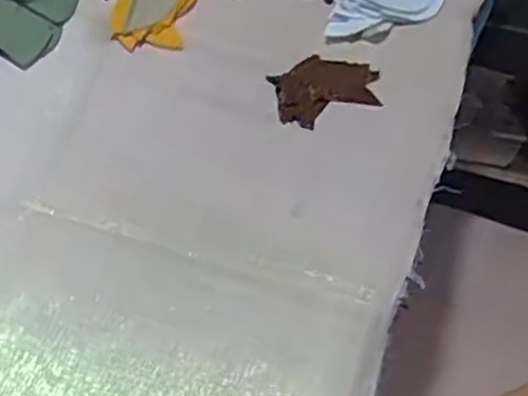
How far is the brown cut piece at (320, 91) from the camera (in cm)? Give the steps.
Opposite edges: (276, 106), (379, 72)
Real span ≈ 11.0 cm
Span in the image = sqrt((379 - 276)^2 + (106 - 72)^2) = 108 px
Focal length ≈ 760 px
Distance from the camera = focal length * real span / span in the image = 760 * 11.0 / 108 = 77.4 cm
